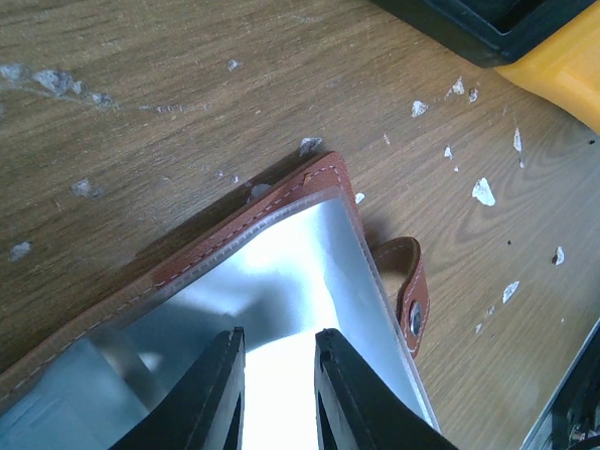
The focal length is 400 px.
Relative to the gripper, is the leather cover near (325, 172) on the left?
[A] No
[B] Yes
A
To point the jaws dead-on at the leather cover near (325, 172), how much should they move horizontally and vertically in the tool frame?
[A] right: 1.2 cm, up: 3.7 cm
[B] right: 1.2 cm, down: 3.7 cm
A
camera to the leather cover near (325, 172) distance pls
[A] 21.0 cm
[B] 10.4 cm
B
